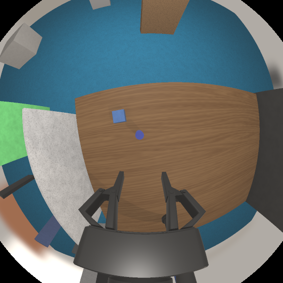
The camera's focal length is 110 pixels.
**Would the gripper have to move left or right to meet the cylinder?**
Left!

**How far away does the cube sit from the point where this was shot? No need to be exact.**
Looks like 15 inches.

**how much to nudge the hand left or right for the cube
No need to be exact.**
4 inches to the left, roughly.

